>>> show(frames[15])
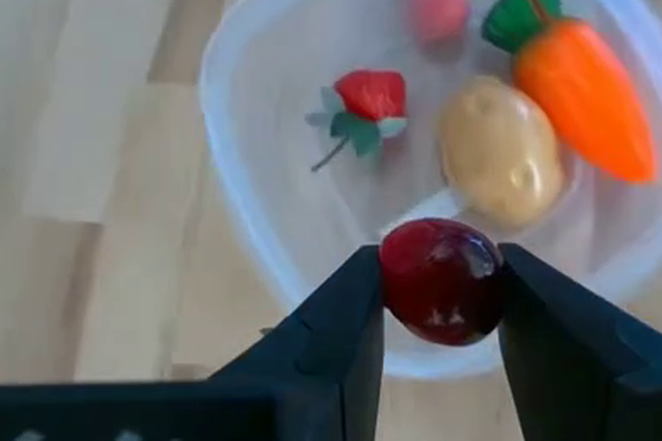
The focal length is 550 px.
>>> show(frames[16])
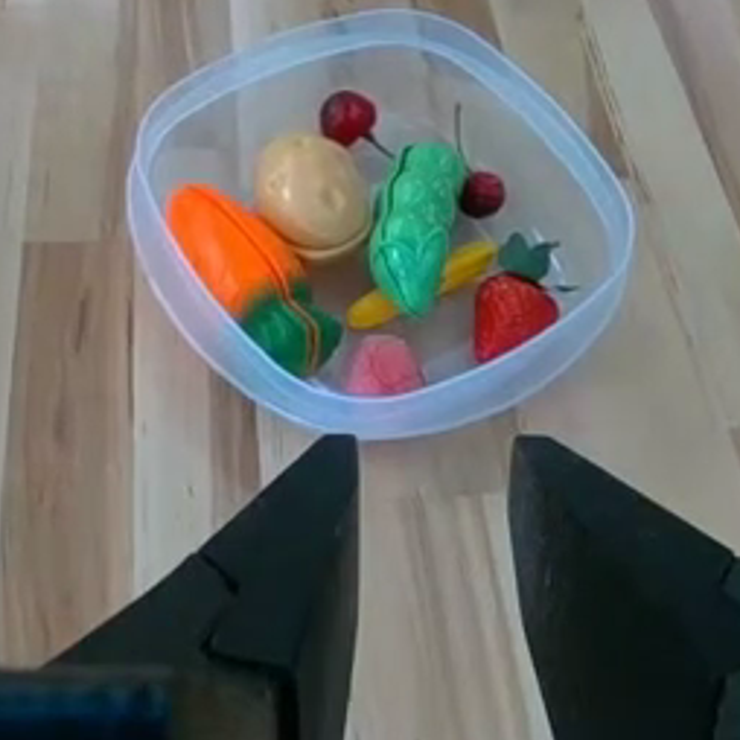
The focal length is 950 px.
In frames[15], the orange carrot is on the right.
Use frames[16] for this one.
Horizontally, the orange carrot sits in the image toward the left.
